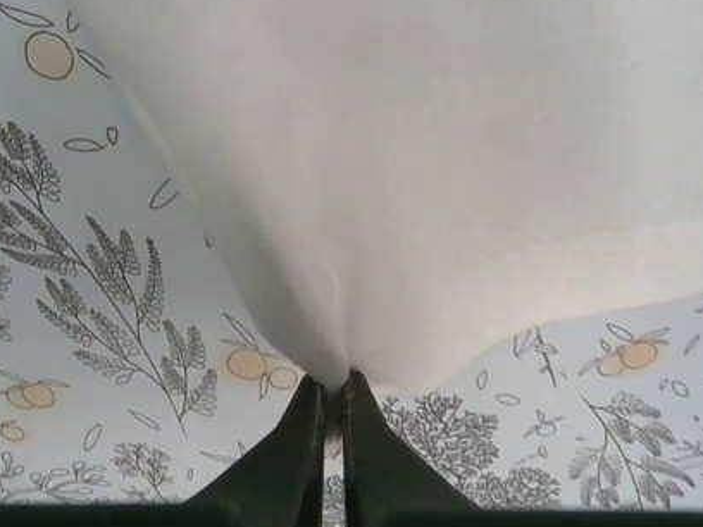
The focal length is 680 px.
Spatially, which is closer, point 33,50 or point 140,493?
point 33,50

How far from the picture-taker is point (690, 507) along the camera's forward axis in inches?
9.16

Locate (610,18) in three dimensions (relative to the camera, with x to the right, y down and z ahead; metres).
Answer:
(0.048, -0.045, 0.127)

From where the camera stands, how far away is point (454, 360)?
181mm

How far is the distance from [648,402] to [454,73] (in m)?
0.12

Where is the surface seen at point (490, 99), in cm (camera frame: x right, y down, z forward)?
(2.7, -3.2, 13.6)

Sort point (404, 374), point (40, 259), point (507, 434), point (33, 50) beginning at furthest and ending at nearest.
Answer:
point (507, 434), point (404, 374), point (40, 259), point (33, 50)

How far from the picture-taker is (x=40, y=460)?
20.2cm

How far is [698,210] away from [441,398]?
0.272 feet

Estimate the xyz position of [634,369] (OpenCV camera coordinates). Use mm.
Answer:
(79, 30, 189)

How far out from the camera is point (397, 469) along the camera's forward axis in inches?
3.57

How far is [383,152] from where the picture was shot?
0.466 feet

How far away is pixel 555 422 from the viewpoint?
20.1 centimetres

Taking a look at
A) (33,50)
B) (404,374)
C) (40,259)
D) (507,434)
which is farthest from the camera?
(507,434)

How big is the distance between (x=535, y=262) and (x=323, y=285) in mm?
50

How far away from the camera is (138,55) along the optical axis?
0.13 metres

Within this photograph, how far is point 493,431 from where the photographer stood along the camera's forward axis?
0.20m

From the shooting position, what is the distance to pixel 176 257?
0.16 metres

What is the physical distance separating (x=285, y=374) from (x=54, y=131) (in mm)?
85

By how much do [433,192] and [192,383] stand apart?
0.09 metres

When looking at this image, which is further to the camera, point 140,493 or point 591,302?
point 140,493

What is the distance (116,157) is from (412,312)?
7.7 cm

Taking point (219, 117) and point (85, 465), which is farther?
point (85, 465)
